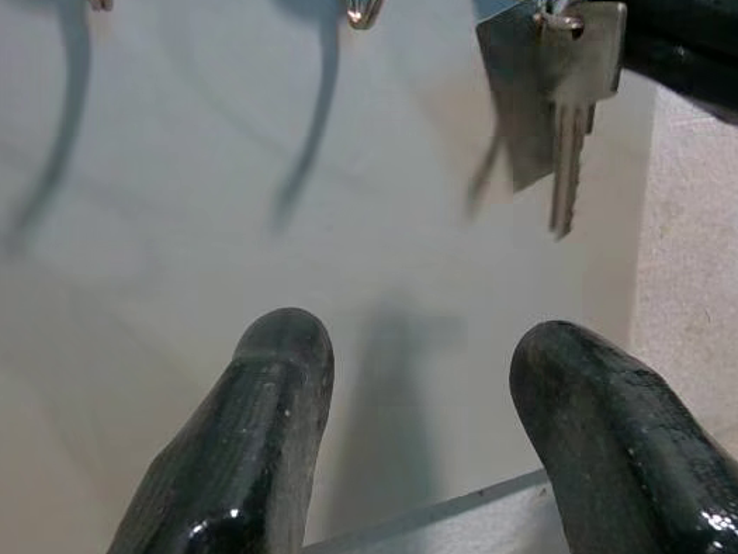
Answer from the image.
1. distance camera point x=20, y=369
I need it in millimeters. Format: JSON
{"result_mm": 134}
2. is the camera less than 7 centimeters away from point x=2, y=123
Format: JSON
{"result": false}
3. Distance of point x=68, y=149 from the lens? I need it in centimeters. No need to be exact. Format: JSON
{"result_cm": 13}
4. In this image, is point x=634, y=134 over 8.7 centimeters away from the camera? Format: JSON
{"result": true}
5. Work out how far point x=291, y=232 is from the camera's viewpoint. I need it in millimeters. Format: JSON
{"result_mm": 152}
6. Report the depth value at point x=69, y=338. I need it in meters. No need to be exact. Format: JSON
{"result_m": 0.14}
